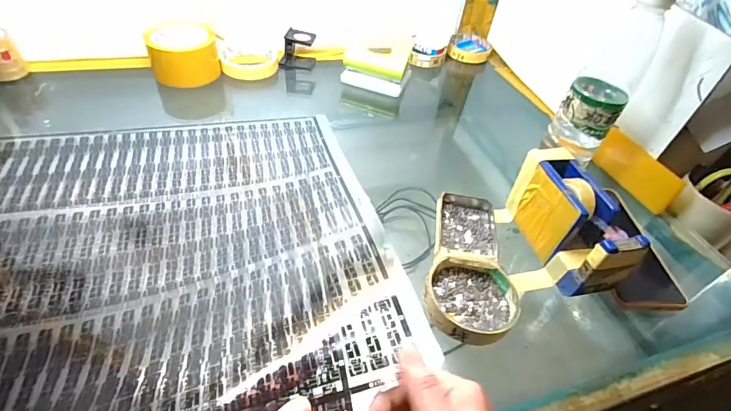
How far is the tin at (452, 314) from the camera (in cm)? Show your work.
Opposite edges: (424, 300), (519, 300)
Physical span: about 8.5 cm
Apparent span = 519 - 424 = 95 px
Focal length: about 400 px
Distance from the camera = focal length * physical span / apparent span = 400 * 8.5 / 95 = 35.8 cm
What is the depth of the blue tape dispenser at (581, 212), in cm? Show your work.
Opposite edges: (530, 150), (611, 288)
Physical span: about 16.1 cm
Apparent span = sqrt((611 - 530)^2 + (288 - 150)^2) = 160 px
Distance from the camera = focal length * physical span / apparent span = 400 * 16.1 / 160 = 40.3 cm
